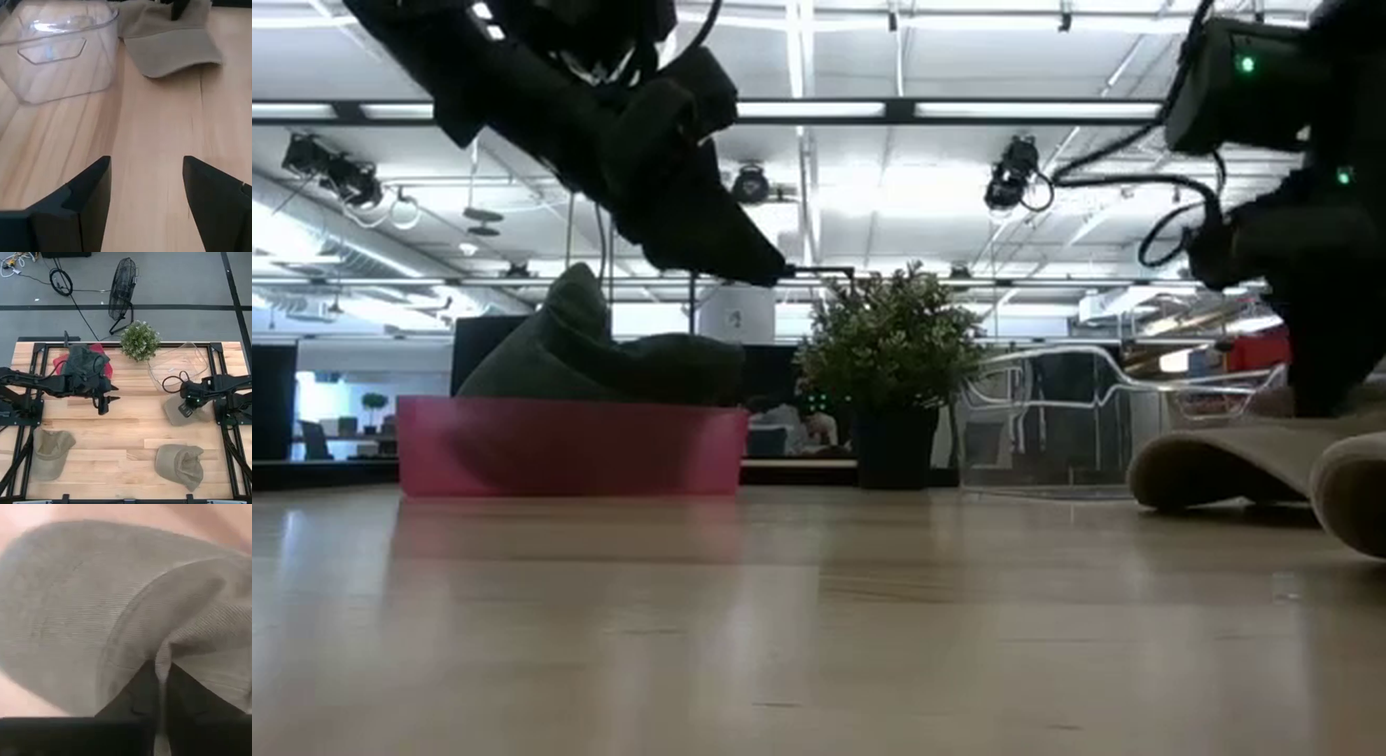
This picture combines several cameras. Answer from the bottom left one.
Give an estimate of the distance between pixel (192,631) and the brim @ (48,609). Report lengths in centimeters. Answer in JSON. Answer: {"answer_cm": 10.2}
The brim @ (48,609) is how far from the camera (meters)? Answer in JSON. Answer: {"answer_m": 0.164}
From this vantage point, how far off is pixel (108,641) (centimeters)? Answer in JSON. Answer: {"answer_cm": 15.3}
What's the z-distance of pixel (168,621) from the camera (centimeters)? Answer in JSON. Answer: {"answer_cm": 12.6}
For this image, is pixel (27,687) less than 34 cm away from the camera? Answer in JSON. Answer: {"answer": true}
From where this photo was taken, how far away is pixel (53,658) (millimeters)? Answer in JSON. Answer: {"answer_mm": 168}
